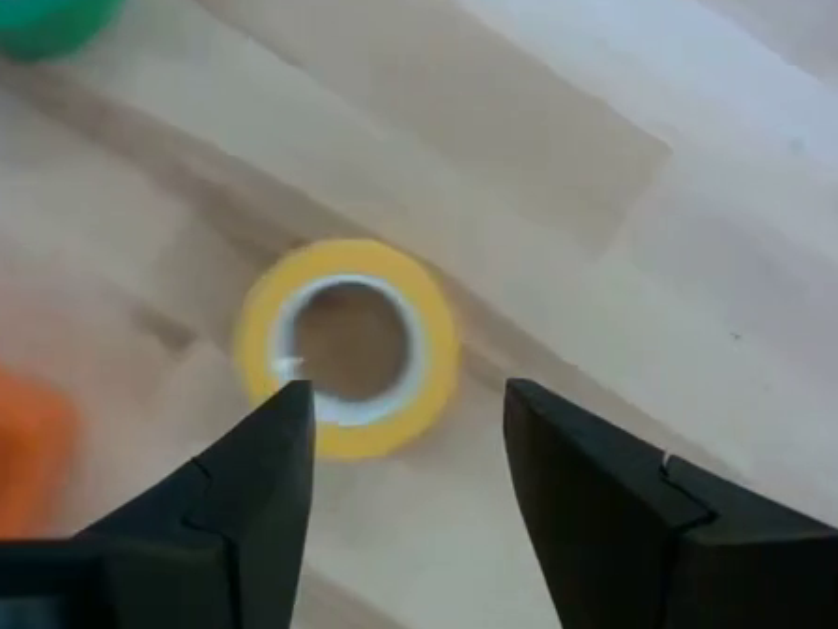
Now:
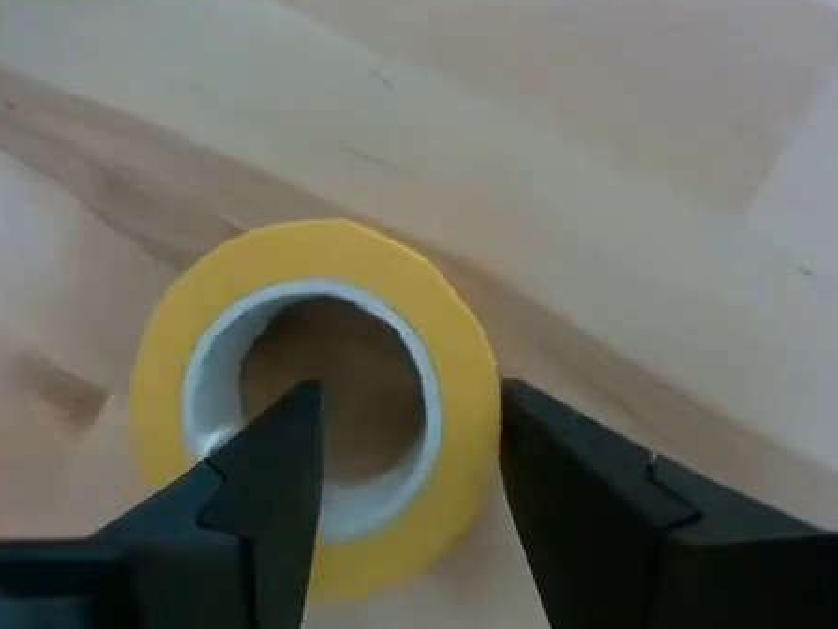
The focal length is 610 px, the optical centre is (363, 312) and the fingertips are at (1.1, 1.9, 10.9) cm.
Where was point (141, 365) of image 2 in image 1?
[240, 323]
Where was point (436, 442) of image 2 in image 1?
[422, 372]
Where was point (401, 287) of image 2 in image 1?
[409, 282]
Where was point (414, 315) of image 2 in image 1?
[415, 298]
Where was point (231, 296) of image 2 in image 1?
[310, 279]
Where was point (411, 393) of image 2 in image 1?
[401, 348]
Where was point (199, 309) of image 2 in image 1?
[288, 286]
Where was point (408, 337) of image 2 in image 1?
[407, 311]
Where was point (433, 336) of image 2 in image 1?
[425, 311]
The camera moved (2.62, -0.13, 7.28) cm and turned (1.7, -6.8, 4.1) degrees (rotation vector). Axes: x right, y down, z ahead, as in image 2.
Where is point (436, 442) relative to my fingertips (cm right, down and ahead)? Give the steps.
In image 1: (422, 372)
Lens distortion: small
Without the rotation = (422, 372) rotated by (-1.7, 6.8, -4.1) degrees = (501, 385)
Shift in x = 501 - 436 = 65 px
Pixels from centre = 501 - 363 = 138 px
Depth = (focal length * move right - pixels from centre * move ahead) / shift = (610 * 2.62 - 138 * 7.28) / 65 = (1598.2 - 1004.64) / 65 = 593.56 / 65 = 9.1 cm
Right of the camera = (x - centre x) * depth / focal length = (436 - 363) * 9.1 / 610 = 1.1 cm
Down from the camera = (y - centre y) * depth / focal length = (442 - 312) * 9.1 / 610 = 1.9 cm
Offset = (right, down, depth) - fingertips = (1.1, 1.9, 9.1) - (1.1, 1.9, 10.9) = (0.0, 0.0, -1.8) cm
Between the fingers? yes
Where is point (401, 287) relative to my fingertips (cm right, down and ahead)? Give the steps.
In image 1: (409, 282)
Lens distortion: small
Without the rotation = (409, 282) rotated by (-1.7, 6.8, -4.1) degrees = (481, 294)
Shift in x = 481 - 401 = 80 px
Pixels from centre = 481 - 363 = 118 px
Depth = (focal length * move right - pixels from centre * move ahead) / shift = (610 * 2.62 - 118 * 7.28) / 80 = (1598.2 - 859.04) / 80 = 739.16 / 80 = 9.2 cm
Right of the camera = (x - centre x) * depth / focal length = (401 - 363) * 9.2 / 610 = 0.6 cm
Down from the camera = (y - centre y) * depth / focal length = (287 - 312) * 9.2 / 610 = -0.4 cm
Offset = (right, down, depth) - fingertips = (0.6, -0.4, 9.2) - (1.1, 1.9, 10.9) = (-0.5, -2.3, -1.7) cm
Between the fingers? no
